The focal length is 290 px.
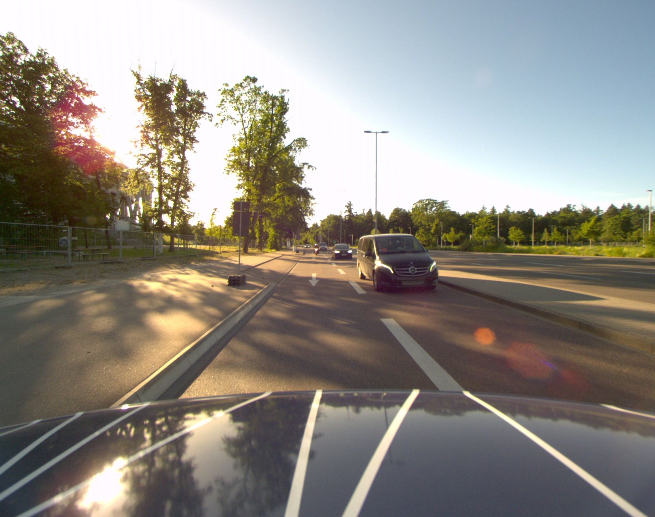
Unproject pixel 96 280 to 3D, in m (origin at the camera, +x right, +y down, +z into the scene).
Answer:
(-8.93, 0.84, 10.86)

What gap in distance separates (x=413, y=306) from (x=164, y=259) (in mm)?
21901

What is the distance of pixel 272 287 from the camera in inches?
427

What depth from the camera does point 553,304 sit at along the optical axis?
22.2 ft

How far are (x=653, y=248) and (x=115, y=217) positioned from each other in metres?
50.7

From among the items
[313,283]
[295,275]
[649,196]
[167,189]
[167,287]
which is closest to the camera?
[167,287]

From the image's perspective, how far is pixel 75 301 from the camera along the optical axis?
7.29 m

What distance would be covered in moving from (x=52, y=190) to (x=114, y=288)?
71.5 feet

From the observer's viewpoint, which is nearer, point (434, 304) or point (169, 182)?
point (434, 304)

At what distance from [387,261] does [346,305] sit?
2.30m

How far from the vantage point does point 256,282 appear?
12277mm

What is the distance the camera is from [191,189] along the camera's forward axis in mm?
28116

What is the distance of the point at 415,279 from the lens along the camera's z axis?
8849 millimetres

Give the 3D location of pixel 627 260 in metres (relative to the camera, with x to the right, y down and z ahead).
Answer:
(21.27, 0.08, 21.01)

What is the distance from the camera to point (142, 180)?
2704 centimetres

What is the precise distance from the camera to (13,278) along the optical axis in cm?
1038

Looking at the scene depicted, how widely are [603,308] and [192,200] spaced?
36.6 metres

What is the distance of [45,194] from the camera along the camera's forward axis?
905 inches

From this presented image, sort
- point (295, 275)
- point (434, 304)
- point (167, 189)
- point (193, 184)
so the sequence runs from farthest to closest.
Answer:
point (193, 184)
point (167, 189)
point (295, 275)
point (434, 304)

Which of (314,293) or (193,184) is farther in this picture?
(193,184)

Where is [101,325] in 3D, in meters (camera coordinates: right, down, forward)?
(-4.27, 1.26, 5.33)

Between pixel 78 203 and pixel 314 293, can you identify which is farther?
pixel 78 203

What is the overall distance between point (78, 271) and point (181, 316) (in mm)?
11005
